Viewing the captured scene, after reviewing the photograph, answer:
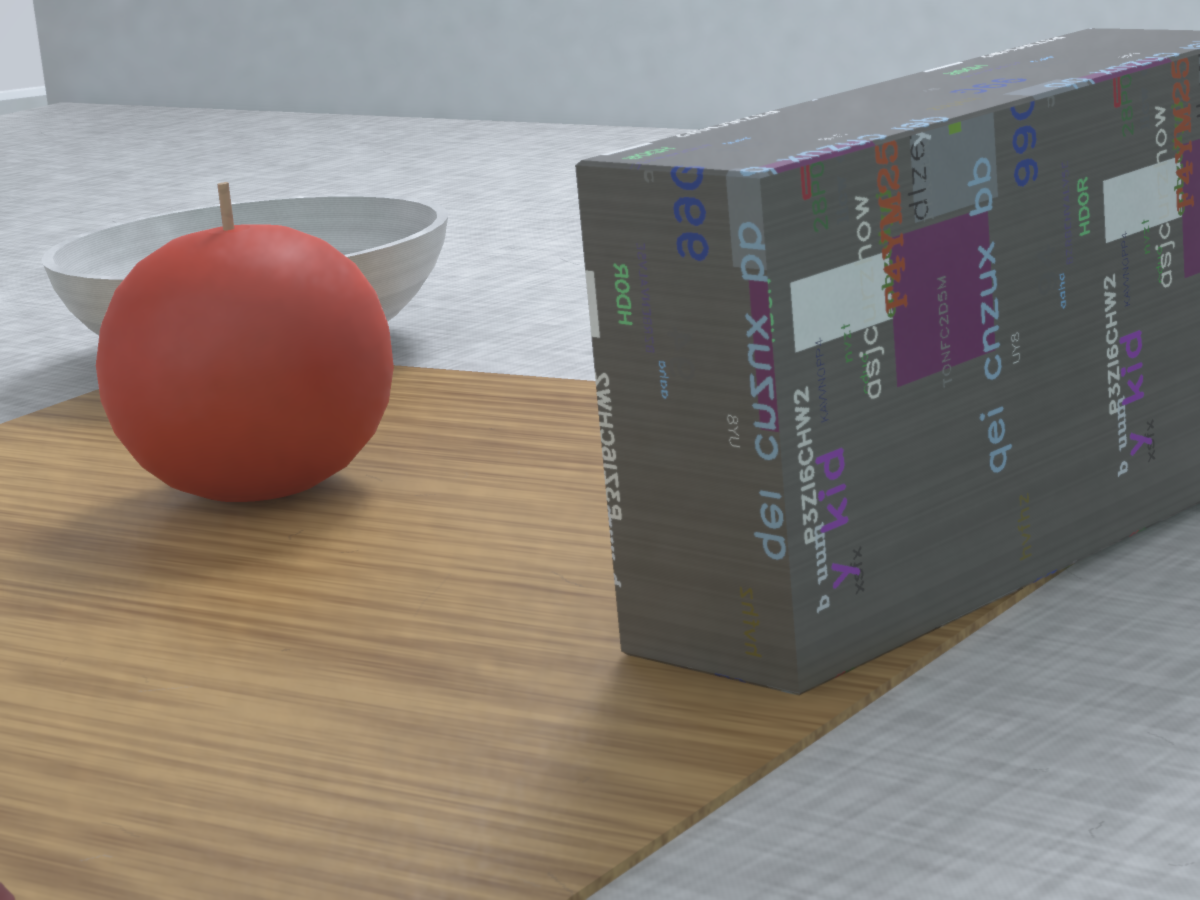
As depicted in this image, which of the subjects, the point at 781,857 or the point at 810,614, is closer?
the point at 781,857

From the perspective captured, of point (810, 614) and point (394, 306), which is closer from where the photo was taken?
point (810, 614)

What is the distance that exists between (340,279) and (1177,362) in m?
0.18

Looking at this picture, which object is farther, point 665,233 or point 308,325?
point 308,325

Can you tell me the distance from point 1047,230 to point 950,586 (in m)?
0.07

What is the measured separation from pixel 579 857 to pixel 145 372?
0.21 m

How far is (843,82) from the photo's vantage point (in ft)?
3.39

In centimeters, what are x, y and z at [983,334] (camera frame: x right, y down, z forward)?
(6.8, -2.0, 49.7)

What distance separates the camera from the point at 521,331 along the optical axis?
30.33 inches

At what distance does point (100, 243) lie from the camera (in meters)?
0.79

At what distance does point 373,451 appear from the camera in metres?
0.65

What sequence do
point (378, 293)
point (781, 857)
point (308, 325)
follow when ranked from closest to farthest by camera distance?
point (781, 857) < point (308, 325) < point (378, 293)

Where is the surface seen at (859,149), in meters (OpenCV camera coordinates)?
(0.043, -0.050, 0.466)

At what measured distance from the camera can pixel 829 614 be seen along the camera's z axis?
47.5 cm

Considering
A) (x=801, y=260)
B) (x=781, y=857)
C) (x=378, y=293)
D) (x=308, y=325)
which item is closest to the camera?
(x=781, y=857)

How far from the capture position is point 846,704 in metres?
0.47

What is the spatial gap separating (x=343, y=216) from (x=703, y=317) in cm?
35.3

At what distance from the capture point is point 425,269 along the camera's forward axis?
29.37 inches

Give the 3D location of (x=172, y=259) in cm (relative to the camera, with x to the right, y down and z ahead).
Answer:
(-9.2, -4.1, 60.2)

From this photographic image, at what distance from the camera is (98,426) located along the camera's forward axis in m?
0.70

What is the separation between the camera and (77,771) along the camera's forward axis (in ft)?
1.54

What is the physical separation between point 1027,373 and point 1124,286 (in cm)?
3.3
